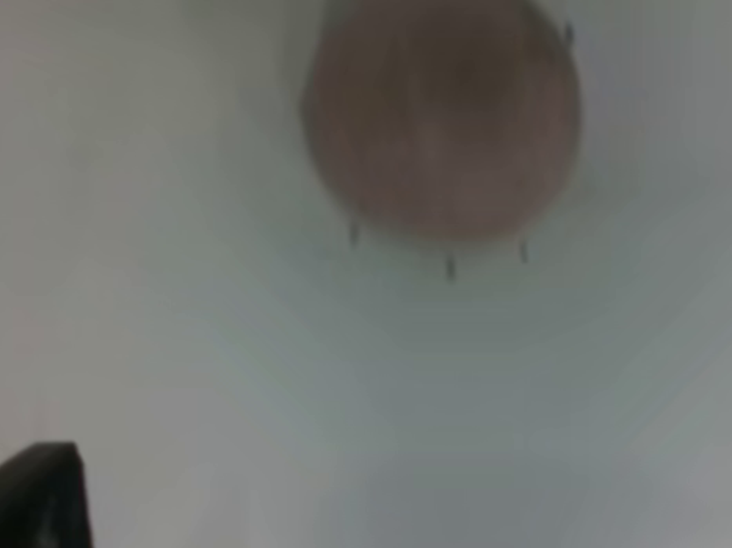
Seen from the camera, the spot at pixel (273,124) lies at a depth of 270 millimetres.
The estimated depth of the spot at pixel (284,381) from the camera is 271 millimetres.
The segment joining the spot at pixel (132,324) and the spot at pixel (539,364) has a length of 117 millimetres.
The vector from the spot at pixel (666,158) to the spot at pixel (713,374) has a length of 61 millimetres.
The spot at pixel (607,509) sits 263 millimetres from the camera.
The Euclidean distance from the spot at pixel (273,124) to the spot at pixel (284,381) measures 73 millimetres.
The camera is separated from the spot at pixel (713,374) by 259 millimetres.
